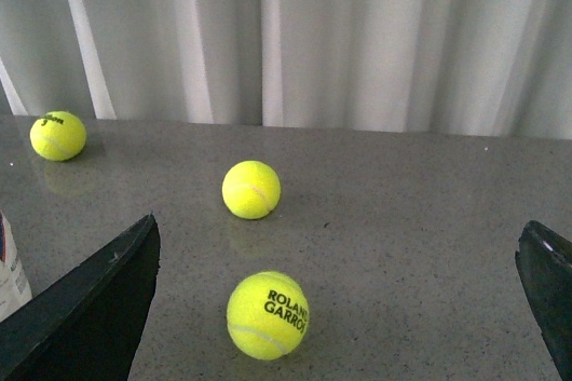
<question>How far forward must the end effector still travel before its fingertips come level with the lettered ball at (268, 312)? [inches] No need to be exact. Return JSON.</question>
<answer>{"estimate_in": 5}</answer>
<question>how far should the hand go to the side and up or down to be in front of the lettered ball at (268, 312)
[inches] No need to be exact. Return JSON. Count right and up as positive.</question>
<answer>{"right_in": -1, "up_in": -8}</answer>
